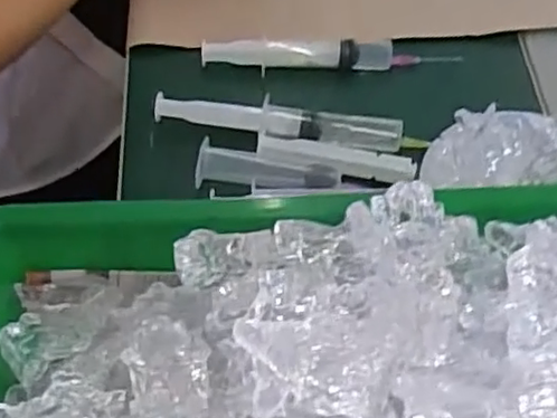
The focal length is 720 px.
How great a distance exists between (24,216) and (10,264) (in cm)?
3.4

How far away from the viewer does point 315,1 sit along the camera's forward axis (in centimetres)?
81.3

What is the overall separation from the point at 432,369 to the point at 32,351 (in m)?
0.189

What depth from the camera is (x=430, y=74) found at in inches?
21.86

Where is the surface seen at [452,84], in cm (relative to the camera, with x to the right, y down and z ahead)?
(13.1, -9.4, 56.2)

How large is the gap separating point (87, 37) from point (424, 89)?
0.326 metres

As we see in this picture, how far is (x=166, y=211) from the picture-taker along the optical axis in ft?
1.173

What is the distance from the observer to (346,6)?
2.725ft

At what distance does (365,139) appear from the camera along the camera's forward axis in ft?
1.616

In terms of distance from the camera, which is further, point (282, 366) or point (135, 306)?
point (135, 306)

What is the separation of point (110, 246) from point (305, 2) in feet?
1.706

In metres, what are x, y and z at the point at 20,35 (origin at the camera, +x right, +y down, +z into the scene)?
(-0.184, -0.124, 0.510)

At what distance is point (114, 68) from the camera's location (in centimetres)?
69.7

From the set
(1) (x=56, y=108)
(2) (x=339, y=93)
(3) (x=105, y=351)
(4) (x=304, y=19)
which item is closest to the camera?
(3) (x=105, y=351)

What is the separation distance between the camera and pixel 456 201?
1.224ft

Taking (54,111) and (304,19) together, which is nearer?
(54,111)

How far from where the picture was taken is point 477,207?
1.226 ft

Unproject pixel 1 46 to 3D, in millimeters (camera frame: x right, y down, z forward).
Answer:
(-199, -117, 512)

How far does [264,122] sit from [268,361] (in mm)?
244

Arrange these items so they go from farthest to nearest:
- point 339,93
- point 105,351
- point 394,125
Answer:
point 339,93 → point 394,125 → point 105,351

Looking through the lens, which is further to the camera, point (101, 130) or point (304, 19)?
point (304, 19)

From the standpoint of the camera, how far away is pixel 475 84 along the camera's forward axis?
0.567m
